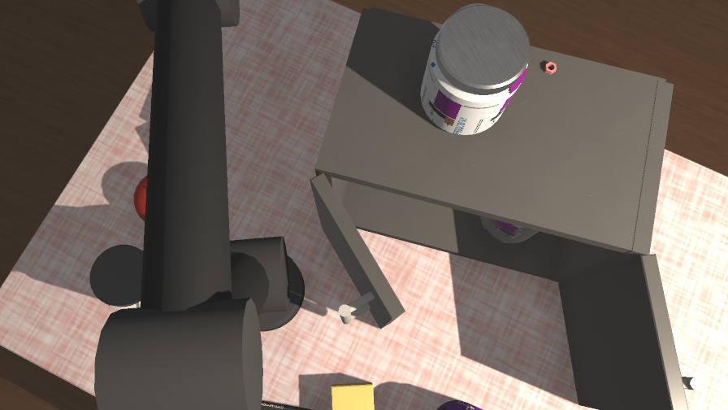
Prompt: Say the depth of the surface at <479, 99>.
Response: Approximately 457 mm.

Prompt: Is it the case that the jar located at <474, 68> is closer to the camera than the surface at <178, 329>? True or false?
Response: False.

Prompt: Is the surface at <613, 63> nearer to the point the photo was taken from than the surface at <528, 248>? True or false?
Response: False.

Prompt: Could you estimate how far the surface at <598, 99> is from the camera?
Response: Approximately 544 mm.

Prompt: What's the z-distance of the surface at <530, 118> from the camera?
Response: Approximately 538 mm.

